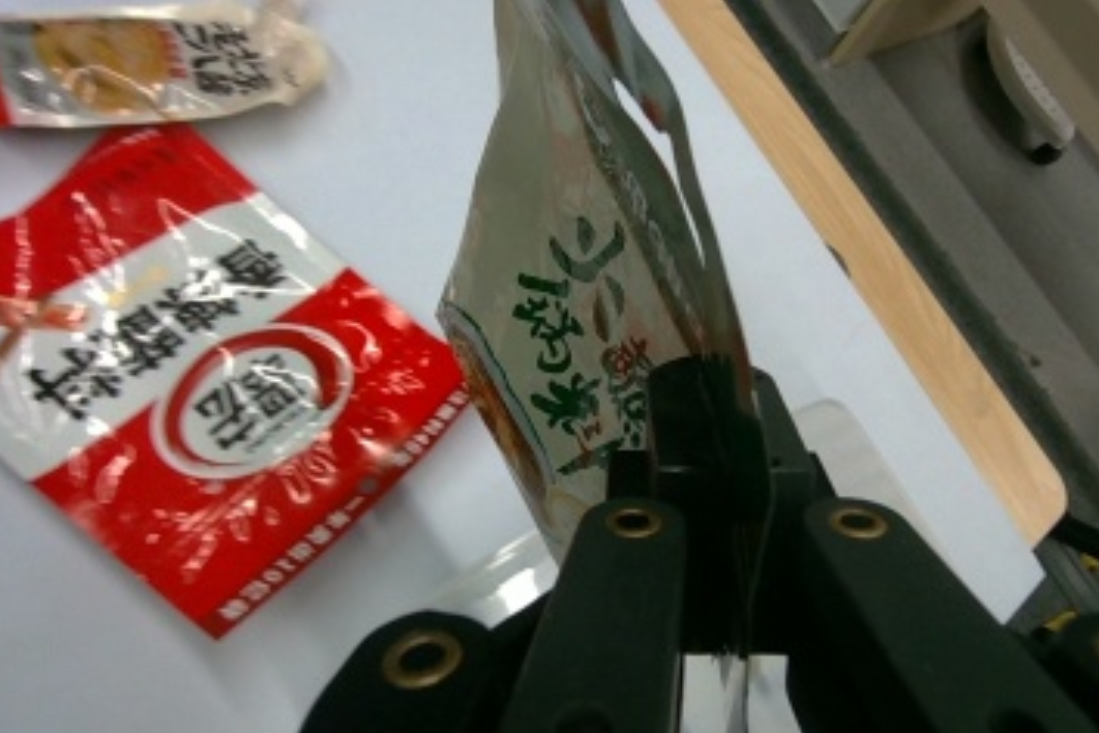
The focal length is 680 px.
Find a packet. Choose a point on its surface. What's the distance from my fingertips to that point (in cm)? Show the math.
Where the fingertips would meet: pixel (697, 408), depth ≈ 11.2 cm
Packet: pixel (221, 392), depth ≈ 29.6 cm
Ahead = object depth - fingertip depth = 29.6 - 11.2 = 18.4 cm
Right of the fingertips ≈ -19.5 cm
Down from the fingertips ≈ 0.4 cm
Distance = sqrt(ahead^2 + right^2 + down^2) = sqrt(18.4^2 + (-19.5)^2 + 0.4^2) = 26.8 cm
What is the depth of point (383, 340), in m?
0.335
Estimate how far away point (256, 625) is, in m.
0.279
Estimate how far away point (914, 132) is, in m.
1.568
